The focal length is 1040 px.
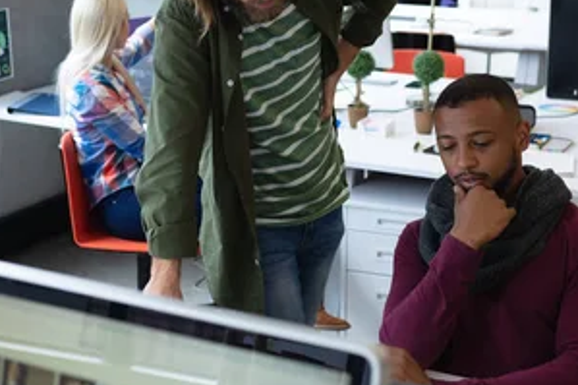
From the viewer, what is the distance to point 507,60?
7534 millimetres

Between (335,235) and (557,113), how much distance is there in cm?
152

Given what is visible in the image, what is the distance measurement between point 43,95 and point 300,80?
2.15 m

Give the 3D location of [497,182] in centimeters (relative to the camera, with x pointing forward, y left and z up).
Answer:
(169, -33, 2)

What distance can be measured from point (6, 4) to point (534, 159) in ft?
6.93

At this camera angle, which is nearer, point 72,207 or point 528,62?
point 72,207

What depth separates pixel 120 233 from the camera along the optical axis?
304 cm

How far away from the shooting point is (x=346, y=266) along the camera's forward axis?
9.48 ft

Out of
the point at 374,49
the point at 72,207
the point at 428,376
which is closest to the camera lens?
the point at 428,376

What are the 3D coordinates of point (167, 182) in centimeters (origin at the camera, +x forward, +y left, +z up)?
(181, 21, 2)

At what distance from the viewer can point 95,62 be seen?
321 centimetres

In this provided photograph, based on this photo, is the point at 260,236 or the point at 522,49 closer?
the point at 260,236

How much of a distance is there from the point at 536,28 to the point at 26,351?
15.4 ft

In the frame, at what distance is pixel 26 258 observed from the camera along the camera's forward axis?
419cm

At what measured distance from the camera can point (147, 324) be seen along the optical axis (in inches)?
29.5

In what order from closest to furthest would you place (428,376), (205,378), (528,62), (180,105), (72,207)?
(205,378) < (428,376) < (180,105) < (72,207) < (528,62)

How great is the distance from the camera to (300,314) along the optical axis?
7.12 feet

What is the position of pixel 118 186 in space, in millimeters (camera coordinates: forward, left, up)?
(3005, 494, 17)

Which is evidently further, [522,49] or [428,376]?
[522,49]

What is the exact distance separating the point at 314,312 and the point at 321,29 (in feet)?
2.11

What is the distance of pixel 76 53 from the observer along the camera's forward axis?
3274mm

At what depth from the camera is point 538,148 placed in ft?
9.89

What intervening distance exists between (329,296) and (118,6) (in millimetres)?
1128
